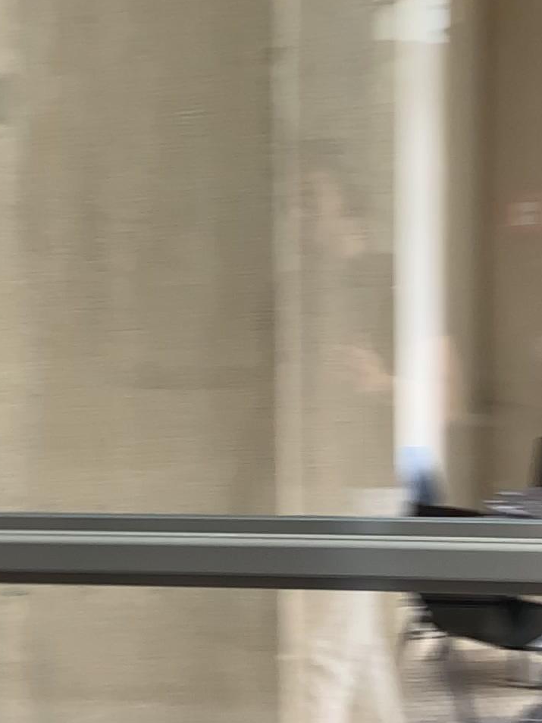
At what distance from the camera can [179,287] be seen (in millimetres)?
1755

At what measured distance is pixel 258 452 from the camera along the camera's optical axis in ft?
5.81

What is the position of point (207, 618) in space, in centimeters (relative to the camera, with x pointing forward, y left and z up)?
(178, 9, -38)

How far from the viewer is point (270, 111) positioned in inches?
68.4

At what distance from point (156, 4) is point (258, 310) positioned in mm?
462

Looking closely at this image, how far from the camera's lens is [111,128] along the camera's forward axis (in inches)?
68.6

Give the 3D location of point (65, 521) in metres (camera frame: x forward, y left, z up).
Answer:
(1.38, 0.24, -0.18)

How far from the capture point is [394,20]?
1.88 m

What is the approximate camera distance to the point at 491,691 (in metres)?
4.06

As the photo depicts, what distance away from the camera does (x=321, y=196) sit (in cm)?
189

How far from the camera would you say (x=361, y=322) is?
6.22 feet

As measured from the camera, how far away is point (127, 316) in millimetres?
1762

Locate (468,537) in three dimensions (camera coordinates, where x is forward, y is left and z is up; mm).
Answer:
(1353, -219, -196)
